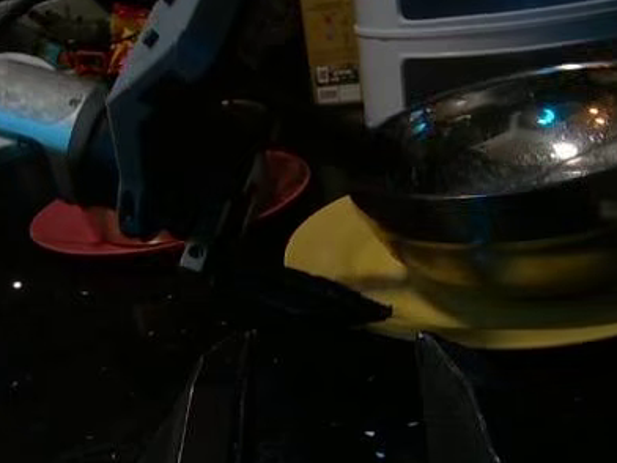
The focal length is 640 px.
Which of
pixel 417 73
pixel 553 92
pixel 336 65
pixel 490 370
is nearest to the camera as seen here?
pixel 490 370

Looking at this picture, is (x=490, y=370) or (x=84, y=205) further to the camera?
(x=84, y=205)

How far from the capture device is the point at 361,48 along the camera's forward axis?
50.2 centimetres

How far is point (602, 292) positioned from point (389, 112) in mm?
256

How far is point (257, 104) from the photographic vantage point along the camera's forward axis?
0.245m

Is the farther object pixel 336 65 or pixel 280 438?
pixel 336 65

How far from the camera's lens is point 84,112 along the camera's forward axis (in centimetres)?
25.1

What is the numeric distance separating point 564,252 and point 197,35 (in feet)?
0.508

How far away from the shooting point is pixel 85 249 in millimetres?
416

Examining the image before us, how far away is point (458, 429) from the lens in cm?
8.8

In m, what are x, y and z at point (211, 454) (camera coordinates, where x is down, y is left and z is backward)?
(0.027, 0.012, -0.075)

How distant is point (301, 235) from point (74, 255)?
0.156 meters

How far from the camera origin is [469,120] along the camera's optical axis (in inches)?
13.83

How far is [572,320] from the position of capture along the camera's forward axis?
0.250m

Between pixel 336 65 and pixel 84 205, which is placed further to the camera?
pixel 336 65

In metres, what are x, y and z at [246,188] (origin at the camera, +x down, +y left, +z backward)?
(-0.018, 0.025, -0.255)

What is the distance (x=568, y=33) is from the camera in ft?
1.302

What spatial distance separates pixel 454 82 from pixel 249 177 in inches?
9.58

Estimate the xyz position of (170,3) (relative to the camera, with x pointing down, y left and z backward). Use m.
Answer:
(-0.080, 0.049, -0.225)

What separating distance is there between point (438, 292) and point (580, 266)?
0.069 m

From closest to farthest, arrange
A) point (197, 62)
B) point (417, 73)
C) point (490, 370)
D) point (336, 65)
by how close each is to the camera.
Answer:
point (490, 370) → point (197, 62) → point (417, 73) → point (336, 65)

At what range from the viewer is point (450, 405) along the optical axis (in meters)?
0.092

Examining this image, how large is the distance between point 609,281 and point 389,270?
11.1cm
